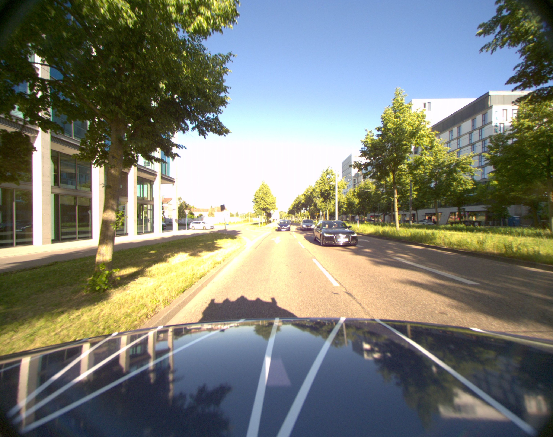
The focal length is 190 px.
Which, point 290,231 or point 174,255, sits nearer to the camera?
point 174,255

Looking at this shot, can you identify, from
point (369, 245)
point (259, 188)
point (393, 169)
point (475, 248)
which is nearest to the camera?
point (475, 248)

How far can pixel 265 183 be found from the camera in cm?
4411

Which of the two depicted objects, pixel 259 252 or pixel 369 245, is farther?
pixel 369 245

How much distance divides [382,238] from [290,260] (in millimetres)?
9219

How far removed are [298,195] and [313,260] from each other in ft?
188

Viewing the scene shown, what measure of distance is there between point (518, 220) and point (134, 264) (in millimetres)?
64943

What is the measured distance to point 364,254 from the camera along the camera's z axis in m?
9.14

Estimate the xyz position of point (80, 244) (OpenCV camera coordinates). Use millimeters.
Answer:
(-13431, 1592, 13204)

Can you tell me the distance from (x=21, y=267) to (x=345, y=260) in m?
12.1

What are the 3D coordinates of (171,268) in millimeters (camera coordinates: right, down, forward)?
(-3546, 1596, 6487)

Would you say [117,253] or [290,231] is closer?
[117,253]

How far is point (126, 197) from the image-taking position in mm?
21044

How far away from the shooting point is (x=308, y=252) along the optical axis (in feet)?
31.7

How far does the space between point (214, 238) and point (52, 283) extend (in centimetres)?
1126

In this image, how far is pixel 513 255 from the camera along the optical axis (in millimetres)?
6737

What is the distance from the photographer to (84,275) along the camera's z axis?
18.9 ft

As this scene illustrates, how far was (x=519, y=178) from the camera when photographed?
16.0 metres

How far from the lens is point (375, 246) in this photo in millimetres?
11912

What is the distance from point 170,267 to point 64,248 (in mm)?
9735

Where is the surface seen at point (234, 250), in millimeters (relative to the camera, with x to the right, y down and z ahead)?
(-2112, 1462, 9423)

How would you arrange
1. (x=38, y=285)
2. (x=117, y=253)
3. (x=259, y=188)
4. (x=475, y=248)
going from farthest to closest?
(x=259, y=188)
(x=117, y=253)
(x=475, y=248)
(x=38, y=285)

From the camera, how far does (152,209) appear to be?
90.8 feet
